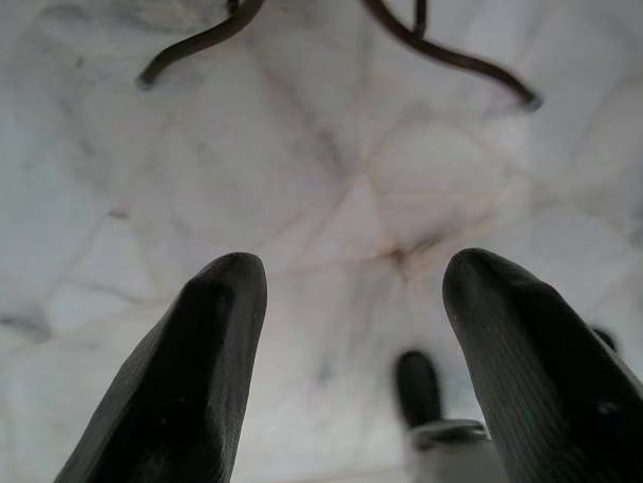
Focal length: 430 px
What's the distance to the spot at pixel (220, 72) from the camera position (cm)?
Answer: 80.2 centimetres.
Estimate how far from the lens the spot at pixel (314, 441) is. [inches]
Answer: 25.8 inches.
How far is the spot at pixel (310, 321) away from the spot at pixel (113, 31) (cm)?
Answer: 67.6 centimetres.
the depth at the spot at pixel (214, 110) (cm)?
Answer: 79.2 centimetres.
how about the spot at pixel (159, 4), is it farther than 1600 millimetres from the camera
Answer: No.
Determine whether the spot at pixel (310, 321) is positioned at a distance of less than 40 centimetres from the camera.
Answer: No.
